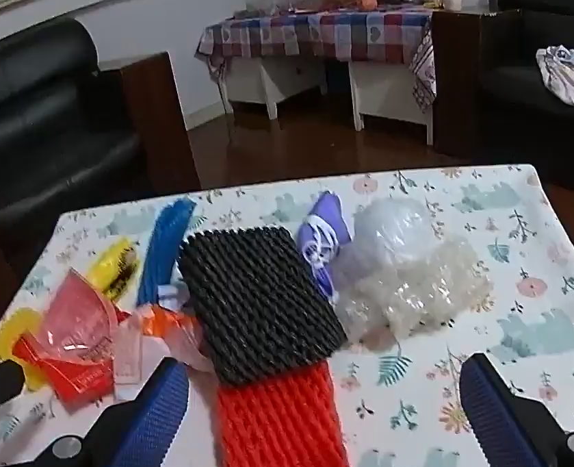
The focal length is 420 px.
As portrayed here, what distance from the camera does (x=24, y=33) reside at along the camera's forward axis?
134.5 cm

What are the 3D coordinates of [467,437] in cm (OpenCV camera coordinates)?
(9.1, 10.5, 18.4)

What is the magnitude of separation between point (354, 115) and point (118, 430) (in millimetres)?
1812

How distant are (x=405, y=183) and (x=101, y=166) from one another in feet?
3.423

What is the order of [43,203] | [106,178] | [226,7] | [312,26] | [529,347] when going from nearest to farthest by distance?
[529,347]
[43,203]
[106,178]
[312,26]
[226,7]

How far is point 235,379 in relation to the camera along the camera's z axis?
20.3 centimetres

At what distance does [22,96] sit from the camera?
1.334 meters

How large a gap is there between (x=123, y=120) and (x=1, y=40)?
79.6 centimetres

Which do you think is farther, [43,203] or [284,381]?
[43,203]

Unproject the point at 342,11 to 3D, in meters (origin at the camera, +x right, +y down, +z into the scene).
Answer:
(0.207, -0.902, 1.536)

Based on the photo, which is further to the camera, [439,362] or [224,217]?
[224,217]

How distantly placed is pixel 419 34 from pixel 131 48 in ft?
4.344

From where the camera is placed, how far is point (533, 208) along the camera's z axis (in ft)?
1.066

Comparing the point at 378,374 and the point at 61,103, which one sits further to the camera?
the point at 61,103

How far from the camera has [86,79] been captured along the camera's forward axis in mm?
1344

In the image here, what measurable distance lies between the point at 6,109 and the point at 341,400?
163.8 cm

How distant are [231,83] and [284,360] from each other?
2190 mm

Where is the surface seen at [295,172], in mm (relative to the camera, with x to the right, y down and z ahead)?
(32, -229, 1569)

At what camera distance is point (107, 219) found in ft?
1.413

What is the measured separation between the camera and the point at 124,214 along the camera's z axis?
17.00 inches

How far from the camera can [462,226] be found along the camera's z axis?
33.0cm

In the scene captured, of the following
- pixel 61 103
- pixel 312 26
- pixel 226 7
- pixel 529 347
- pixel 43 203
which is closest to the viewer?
pixel 529 347

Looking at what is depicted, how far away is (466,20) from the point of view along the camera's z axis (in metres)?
1.130
